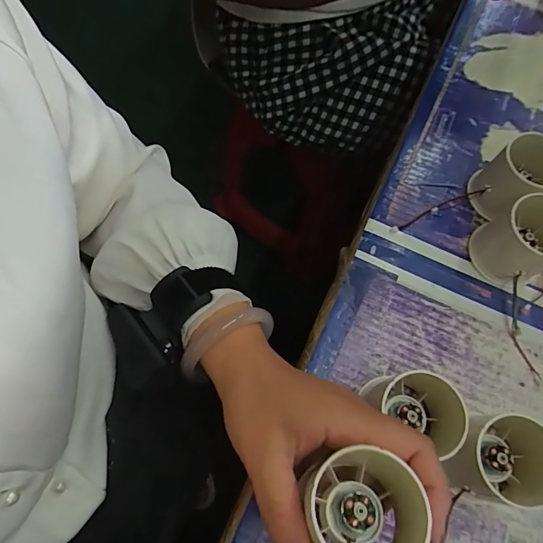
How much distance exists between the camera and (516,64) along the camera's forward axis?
1.381ft

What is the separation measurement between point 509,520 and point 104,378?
291 millimetres

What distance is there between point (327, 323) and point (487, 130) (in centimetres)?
24.6

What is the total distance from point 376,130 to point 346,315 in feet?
1.25

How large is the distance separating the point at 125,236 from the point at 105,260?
0.03 metres

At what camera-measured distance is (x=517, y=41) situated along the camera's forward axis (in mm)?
443

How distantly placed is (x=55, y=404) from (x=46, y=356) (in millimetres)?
32

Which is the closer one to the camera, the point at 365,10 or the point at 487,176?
the point at 487,176

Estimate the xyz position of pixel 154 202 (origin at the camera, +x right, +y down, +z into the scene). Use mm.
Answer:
(-86, -50, 300)

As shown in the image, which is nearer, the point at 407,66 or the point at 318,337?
the point at 318,337

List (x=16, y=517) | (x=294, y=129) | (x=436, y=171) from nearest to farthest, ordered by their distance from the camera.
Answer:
(x=16, y=517), (x=436, y=171), (x=294, y=129)

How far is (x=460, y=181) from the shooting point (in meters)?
0.36

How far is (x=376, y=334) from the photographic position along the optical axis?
0.985 feet

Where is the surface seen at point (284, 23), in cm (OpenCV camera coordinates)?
(1.6, -31.6, 54.0)

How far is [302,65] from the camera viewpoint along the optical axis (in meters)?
0.55

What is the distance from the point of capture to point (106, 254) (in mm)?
295

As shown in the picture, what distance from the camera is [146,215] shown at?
29.3 cm

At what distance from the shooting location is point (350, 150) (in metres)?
0.62

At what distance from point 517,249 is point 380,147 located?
1.188ft

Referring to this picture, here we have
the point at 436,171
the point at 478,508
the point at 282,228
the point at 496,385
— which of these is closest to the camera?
the point at 478,508

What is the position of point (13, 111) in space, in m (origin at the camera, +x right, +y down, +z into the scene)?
(-0.113, -0.069, 0.179)

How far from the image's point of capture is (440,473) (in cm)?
18.1
